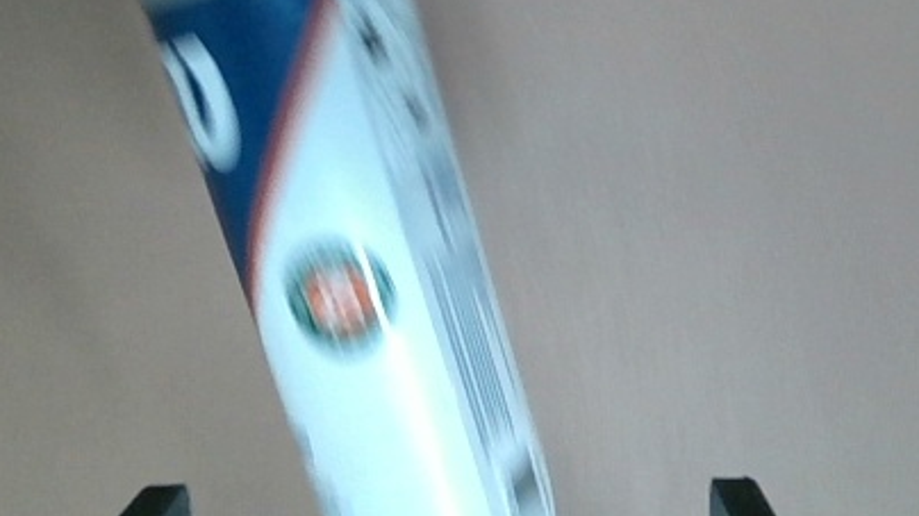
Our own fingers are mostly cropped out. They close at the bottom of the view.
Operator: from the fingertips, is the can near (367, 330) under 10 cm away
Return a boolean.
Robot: True
